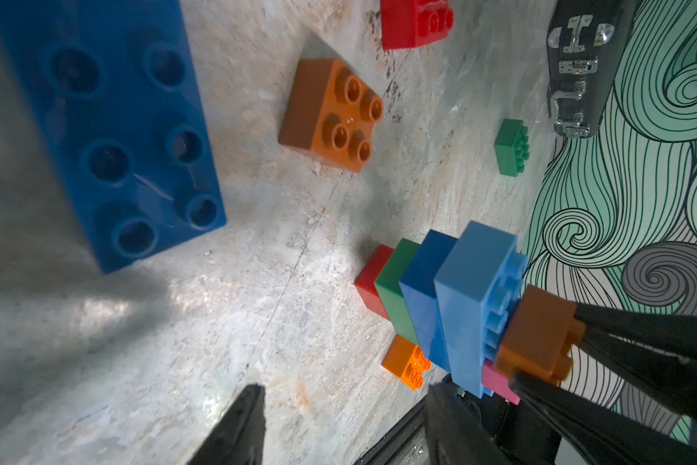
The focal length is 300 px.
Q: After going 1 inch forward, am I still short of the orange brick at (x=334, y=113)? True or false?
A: true
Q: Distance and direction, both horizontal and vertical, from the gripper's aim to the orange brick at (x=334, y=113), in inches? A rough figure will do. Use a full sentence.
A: Lining the jaws up with the orange brick at (x=334, y=113) requires a translation of 0 inches to the left and 3 inches up.
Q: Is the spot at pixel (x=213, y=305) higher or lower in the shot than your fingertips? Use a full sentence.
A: In the shot, the spot at pixel (x=213, y=305) appears higher than the fingertips.
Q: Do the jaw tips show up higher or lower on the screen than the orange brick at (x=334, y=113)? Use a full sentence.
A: In the shot, the jaw tips appear lower than the orange brick at (x=334, y=113).
